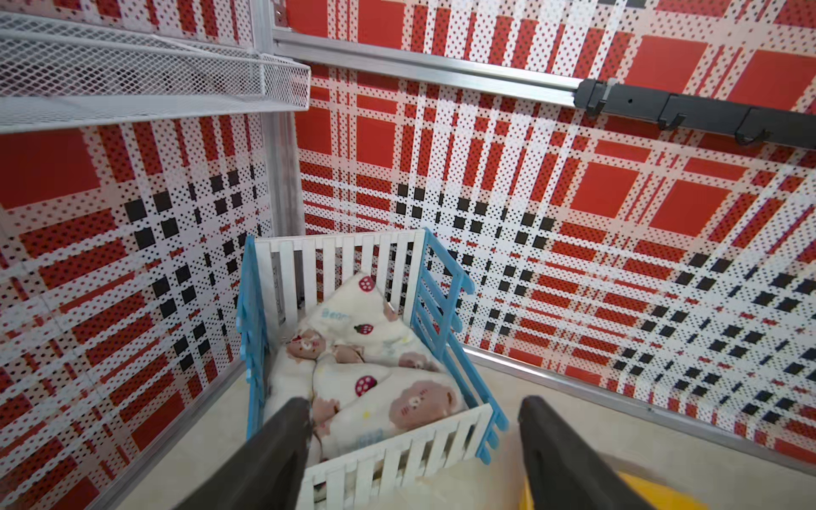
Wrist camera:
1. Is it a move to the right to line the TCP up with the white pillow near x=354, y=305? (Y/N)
N
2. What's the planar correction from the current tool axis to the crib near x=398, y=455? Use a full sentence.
The alignment correction needed for the crib near x=398, y=455 in the gripper's frame is 0.6 in left and 9.9 in down.
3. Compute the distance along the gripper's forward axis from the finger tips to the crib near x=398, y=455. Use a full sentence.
The approach depth from the fingertips to the crib near x=398, y=455 is about 5.1 in.
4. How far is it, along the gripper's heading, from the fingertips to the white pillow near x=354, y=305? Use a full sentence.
Projected onto the approach axis, the distance from the fingertips to the white pillow near x=354, y=305 comes to 13.1 in.
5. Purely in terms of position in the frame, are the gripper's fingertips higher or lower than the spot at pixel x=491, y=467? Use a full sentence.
In the frame, the gripper's fingertips appear higher than the spot at pixel x=491, y=467.
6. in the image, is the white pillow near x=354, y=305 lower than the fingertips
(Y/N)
N.
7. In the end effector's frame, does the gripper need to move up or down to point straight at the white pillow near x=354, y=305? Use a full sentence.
For pointing at the white pillow near x=354, y=305, the required vertical shift in the gripper's frame is down.
